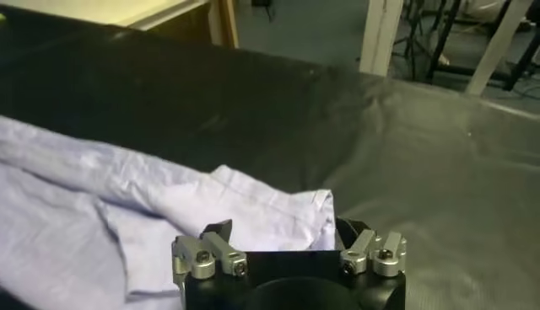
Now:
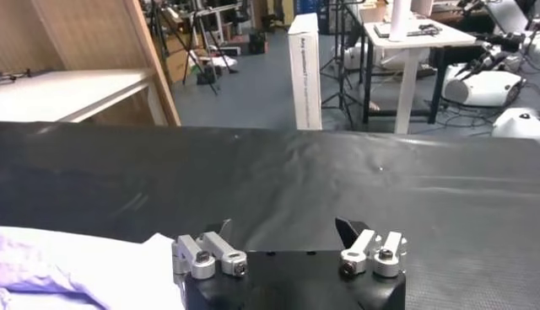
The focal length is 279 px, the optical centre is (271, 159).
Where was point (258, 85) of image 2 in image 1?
[317, 16]
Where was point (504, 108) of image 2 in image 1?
out of view
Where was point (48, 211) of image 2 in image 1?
[133, 117]
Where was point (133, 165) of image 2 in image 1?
[208, 86]
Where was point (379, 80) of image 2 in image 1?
[457, 29]
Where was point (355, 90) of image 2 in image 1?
[426, 37]
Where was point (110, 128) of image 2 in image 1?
[182, 43]
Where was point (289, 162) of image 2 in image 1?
[368, 109]
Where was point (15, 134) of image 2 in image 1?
[92, 36]
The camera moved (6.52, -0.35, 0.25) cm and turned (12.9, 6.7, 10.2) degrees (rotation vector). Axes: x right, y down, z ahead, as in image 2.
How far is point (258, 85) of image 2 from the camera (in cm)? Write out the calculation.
Match in image 1: (317, 16)
Lens distortion: small
Corrected for the turn = (317, 16) rotated by (-12.9, -6.7, -10.2) degrees = (263, 86)
Disparity in x = 263 - 258 = 5 px, too small to triangulate
Depth ~ 353.5 cm
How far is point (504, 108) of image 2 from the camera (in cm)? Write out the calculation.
Match in image 1: out of view, so can't triangulate
Depth ~ 223.8 cm
